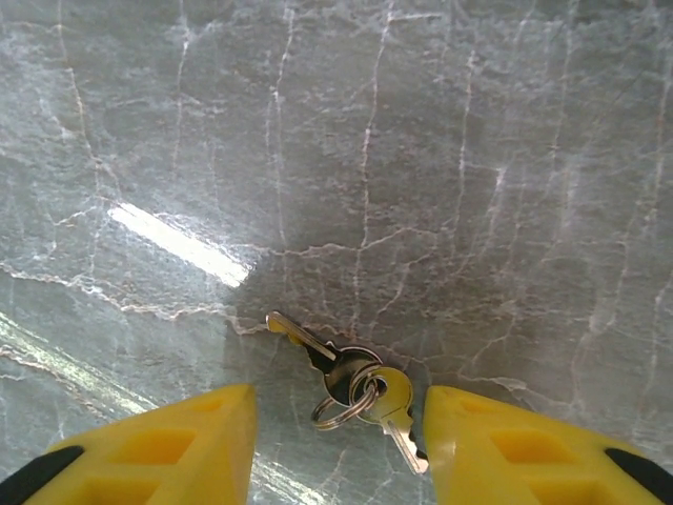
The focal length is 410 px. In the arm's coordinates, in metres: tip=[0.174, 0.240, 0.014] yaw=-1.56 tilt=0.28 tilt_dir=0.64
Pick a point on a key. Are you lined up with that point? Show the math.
Key: pixel (300, 335)
Spot straight below the gripper: (342, 402)
Offset right in the picture ≈ -0.010 m
Offset up in the picture ≈ 0.015 m
Picture right, in the arm's axes = (cos(yaw), sin(yaw)) = (cos(-1.56), sin(-1.56)) = (0.011, -1.000)
Picture up, in the arm's axes = (-sin(yaw), cos(yaw)) = (1.000, 0.011)
Move = offset right × picture right + offset up × picture up = -0.010 × (0.011, -1.000) + 0.015 × (1.000, 0.011) = (0.015, 0.010) m
New position = tip + move = (0.174, 0.240) + (0.015, 0.010) = (0.189, 0.250) m
Distance to move = √(0.015² + 0.010²) = 0.018 m
Lined up (within 0.02 m)? 0.018 < 0.02, so yes
